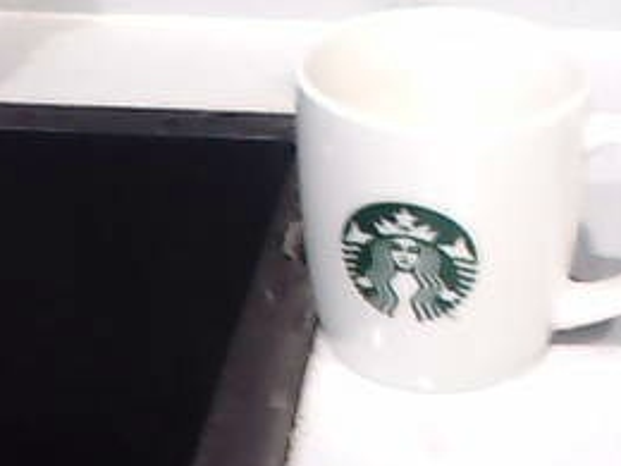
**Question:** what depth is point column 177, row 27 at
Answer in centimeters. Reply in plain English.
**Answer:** Along the camera's viewing axis, point column 177, row 27 is 57.1 centimeters out.

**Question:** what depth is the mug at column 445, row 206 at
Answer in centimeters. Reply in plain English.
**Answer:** Along the camera's viewing axis, the mug at column 445, row 206 is 28.8 centimeters out.

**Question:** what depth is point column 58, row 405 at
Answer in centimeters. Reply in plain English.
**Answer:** Along the camera's viewing axis, point column 58, row 405 is 53.8 centimeters out.

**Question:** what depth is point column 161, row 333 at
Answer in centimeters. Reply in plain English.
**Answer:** Along the camera's viewing axis, point column 161, row 333 is 50.7 centimeters out.

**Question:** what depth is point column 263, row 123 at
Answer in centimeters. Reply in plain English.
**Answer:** Along the camera's viewing axis, point column 263, row 123 is 46.2 centimeters out.

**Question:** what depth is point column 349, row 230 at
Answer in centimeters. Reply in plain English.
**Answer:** Along the camera's viewing axis, point column 349, row 230 is 30.4 centimeters out.

